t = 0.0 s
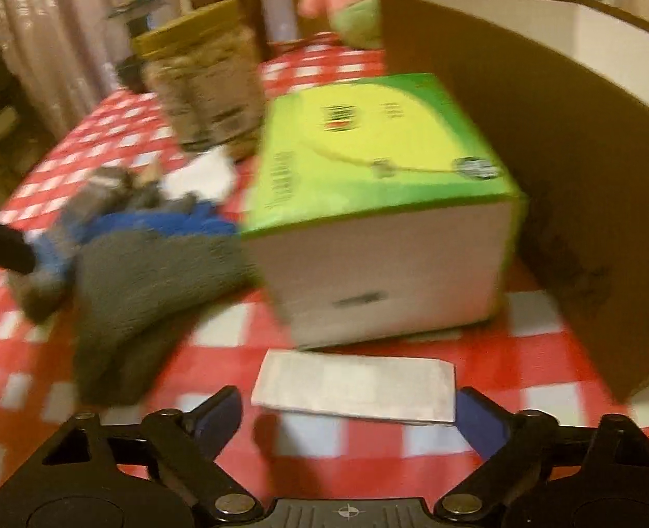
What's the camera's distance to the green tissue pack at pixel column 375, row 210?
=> 0.125 meters
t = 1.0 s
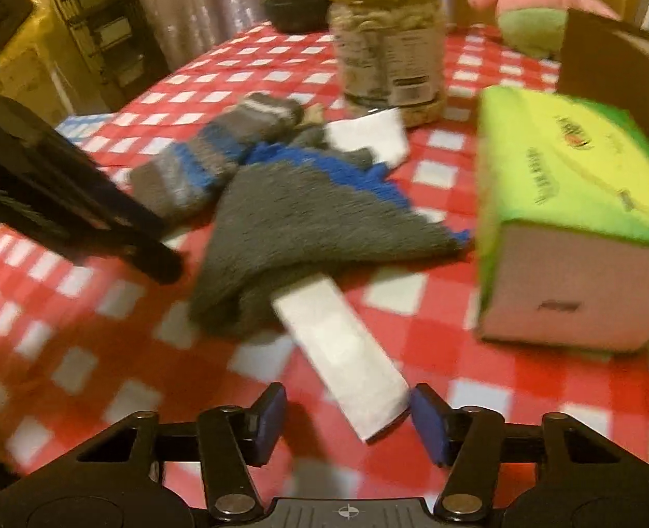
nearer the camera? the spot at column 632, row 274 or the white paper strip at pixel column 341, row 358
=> the spot at column 632, row 274
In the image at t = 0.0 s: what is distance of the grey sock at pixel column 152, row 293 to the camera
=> 0.196 meters
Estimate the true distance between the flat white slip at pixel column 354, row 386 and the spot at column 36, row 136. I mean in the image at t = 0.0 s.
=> 2.487 meters
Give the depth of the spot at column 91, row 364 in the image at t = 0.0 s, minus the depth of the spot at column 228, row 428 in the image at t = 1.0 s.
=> 0.098 meters
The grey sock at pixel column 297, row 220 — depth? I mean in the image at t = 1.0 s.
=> 0.202 meters
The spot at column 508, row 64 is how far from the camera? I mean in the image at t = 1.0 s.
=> 0.415 meters
